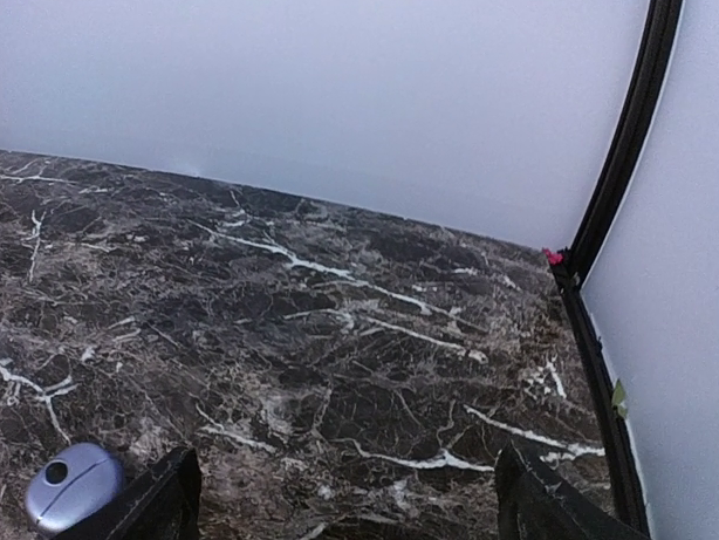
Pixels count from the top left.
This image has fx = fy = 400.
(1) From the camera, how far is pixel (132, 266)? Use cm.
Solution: ~33.9 centimeters.
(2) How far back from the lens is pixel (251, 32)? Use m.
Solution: ~0.434 meters.
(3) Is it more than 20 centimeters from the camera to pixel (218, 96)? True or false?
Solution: True.
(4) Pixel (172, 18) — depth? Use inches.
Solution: ~17.0 inches.
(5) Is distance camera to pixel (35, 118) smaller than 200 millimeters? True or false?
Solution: False.
